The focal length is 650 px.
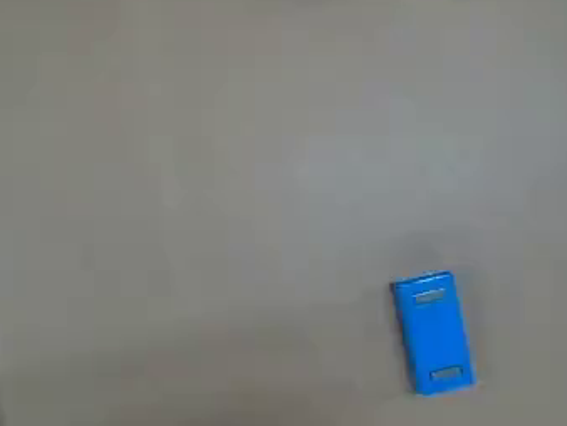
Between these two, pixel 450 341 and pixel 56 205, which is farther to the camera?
pixel 56 205

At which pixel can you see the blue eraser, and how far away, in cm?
[433,332], 58.5 cm

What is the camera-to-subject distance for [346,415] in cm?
61.4

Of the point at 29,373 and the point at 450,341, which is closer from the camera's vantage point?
the point at 450,341

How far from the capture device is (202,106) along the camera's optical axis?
0.63 meters

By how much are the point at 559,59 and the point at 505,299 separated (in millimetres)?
234

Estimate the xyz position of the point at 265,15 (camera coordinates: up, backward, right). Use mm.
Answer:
(185, -632, -16)

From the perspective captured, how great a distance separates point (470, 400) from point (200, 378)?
26.3 cm

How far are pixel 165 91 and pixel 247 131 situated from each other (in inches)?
3.41

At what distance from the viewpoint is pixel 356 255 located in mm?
620

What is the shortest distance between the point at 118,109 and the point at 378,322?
1.051 feet

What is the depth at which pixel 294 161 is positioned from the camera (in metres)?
0.63

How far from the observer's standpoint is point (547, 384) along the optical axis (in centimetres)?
60.8

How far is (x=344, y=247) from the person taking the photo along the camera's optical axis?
0.62m

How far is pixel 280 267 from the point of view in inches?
24.49

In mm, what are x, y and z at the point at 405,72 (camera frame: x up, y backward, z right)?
(132, -625, 116)

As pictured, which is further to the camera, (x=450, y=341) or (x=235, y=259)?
(x=235, y=259)

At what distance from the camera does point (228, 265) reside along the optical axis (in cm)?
62.4
